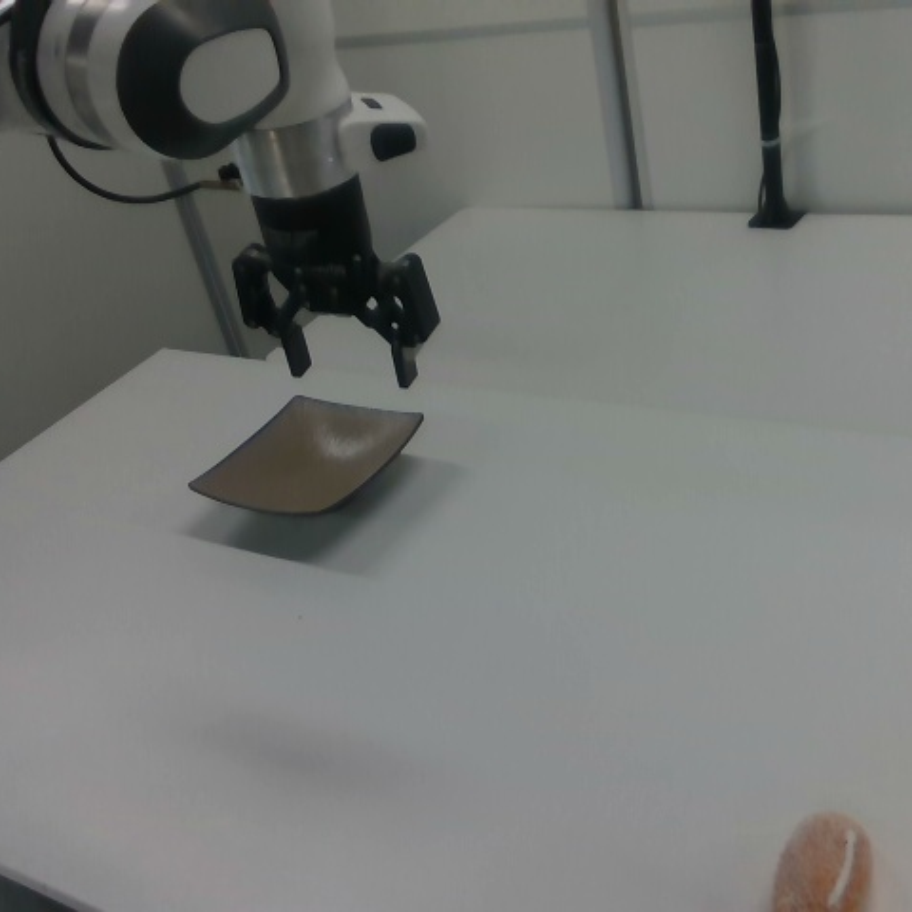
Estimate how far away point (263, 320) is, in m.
0.877
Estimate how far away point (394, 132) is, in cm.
77.0
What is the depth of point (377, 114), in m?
0.763
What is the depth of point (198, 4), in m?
0.640
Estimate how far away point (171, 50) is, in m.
0.625
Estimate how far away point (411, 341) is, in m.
0.844
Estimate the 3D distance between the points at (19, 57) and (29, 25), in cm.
1.9
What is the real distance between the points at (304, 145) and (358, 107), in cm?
5.5
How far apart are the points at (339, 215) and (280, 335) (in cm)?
13.3
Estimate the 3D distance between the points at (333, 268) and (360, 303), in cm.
3.0
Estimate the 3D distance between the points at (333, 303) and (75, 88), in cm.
24.2
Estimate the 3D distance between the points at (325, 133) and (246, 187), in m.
0.068
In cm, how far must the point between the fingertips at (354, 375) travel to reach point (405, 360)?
5.7
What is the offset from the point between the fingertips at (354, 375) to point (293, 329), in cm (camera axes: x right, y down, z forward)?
-4.6, -3.5, -0.7
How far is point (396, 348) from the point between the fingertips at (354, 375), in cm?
6.1
